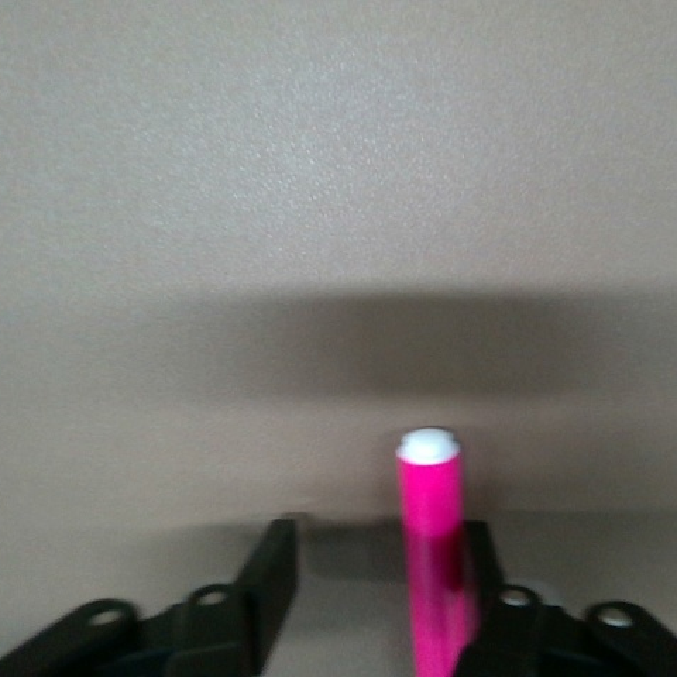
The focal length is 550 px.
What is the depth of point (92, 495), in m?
0.156
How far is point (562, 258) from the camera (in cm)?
14.5
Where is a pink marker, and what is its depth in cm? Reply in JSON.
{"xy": [428, 452], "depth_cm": 14.0}
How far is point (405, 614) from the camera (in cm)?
16.5
